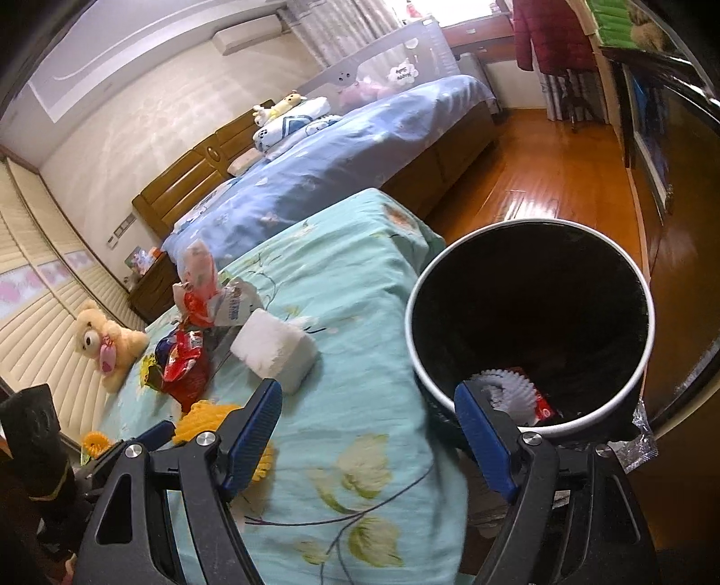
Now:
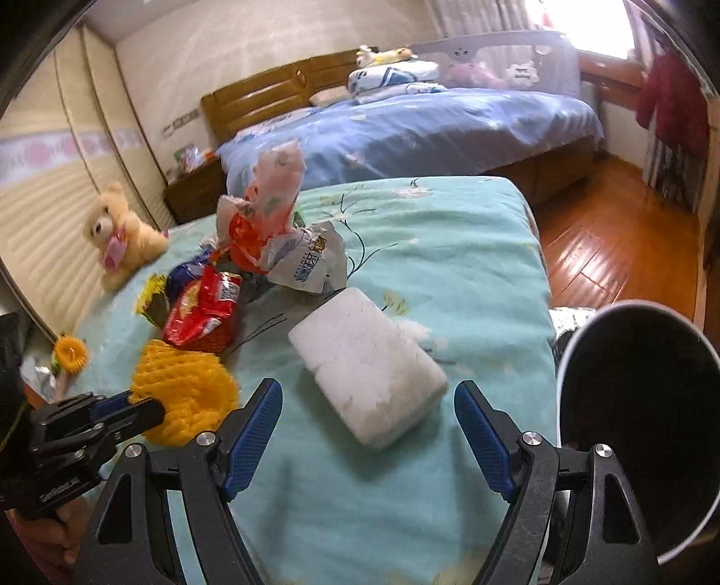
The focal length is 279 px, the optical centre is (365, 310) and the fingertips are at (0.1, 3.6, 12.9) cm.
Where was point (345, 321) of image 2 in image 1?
[253, 328]
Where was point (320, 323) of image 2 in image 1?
[243, 336]
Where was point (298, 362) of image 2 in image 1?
[246, 368]
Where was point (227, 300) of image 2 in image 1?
[196, 347]
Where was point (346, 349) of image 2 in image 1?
[255, 343]
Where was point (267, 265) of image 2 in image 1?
[212, 317]
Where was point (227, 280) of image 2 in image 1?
[193, 335]
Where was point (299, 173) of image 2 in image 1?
[208, 255]
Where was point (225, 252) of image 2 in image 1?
[187, 320]
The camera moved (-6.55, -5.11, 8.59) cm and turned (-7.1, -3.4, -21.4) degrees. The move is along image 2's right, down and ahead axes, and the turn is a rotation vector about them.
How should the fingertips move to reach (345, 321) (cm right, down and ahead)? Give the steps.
Same point in image 1: (253, 328)
Lens distortion: too large to triangulate
Depth ≈ 14.1 cm
Right of the camera = (x − centre x) × depth ÷ focal length = (345 − 365) × 14.1 ÷ 279 = -1.0 cm
Down from the camera = (y − centre y) × depth ÷ focal length = (321 − 310) × 14.1 ÷ 279 = 0.6 cm
From the fingertips = (right, down, depth) − fingertips = (-1.0, 0.6, 14.1) − (0.1, 3.6, 12.9) = (-1.1, -3.0, 1.2) cm
Between the fingers? no
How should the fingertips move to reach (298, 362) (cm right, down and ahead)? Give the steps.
Same point in image 1: (246, 368)
Lens distortion: small
With the camera's turn undone = (246, 368) rotated by (7.1, 3.4, 21.4) degrees = (259, 290)
Parallax in y = 290 − 362 = -72 px
Pixels from centre = 290 − 310 = -20 px
Depth = (focal length × move down − pixels from centre × move ahead) ÷ parallax = (279 × (-5.11) − (-20) × 8.59) ÷ (-72) = (-1425.69 − (-171.8)) ÷ (-72) = -1253.89 ÷ (-72) = 17.4 cm
Right of the camera ≈ -4.4 cm
Down from the camera ≈ 3.4 cm
From the fingertips = (right, down, depth) − fingertips = (-4.4, 3.4, 17.4) − (0.1, 3.6, 12.9) = (-4.5, -0.2, 4.5) cm
Between the fingers? no
